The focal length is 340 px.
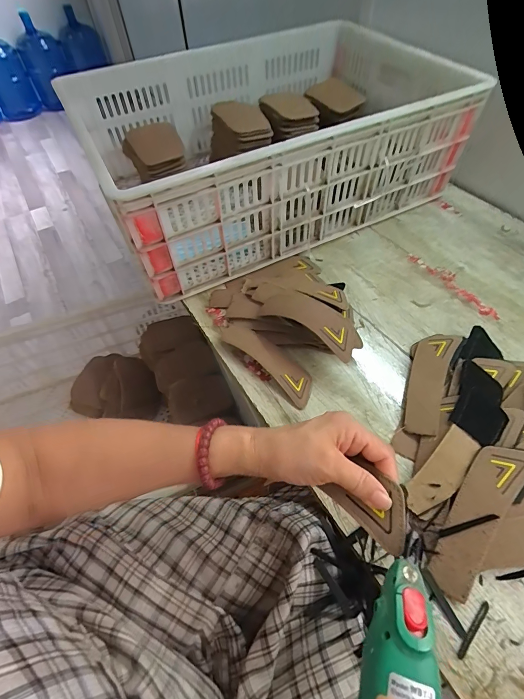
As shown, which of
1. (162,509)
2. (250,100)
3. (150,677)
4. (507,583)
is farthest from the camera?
(250,100)

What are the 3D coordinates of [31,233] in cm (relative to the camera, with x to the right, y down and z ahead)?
(-130.6, -65.7, 191.6)

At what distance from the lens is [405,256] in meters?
0.589

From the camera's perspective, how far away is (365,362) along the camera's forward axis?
46.5 centimetres

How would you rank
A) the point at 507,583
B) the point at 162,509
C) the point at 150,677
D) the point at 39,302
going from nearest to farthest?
1. the point at 150,677
2. the point at 507,583
3. the point at 162,509
4. the point at 39,302

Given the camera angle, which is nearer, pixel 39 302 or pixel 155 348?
pixel 155 348

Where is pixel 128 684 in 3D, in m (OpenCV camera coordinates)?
(-0.095, 0.239, 0.242)

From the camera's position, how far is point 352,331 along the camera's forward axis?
432 millimetres

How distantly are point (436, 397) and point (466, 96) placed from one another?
48.0cm

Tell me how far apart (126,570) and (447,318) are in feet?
1.685

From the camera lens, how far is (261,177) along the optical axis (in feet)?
1.501

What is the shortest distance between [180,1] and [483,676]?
237.3cm

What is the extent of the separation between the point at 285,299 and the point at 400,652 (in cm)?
37.6

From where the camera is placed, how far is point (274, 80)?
78.8cm

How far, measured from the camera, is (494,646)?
0.959 feet

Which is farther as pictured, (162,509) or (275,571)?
(162,509)

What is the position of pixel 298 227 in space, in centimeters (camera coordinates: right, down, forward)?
(6.0, -20.3, 56.3)

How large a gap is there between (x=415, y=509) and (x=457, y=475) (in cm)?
5.5

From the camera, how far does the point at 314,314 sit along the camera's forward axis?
441 millimetres

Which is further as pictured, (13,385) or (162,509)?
(13,385)

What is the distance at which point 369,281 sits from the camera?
0.556 metres

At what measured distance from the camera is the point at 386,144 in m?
0.523

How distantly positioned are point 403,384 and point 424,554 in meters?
0.194
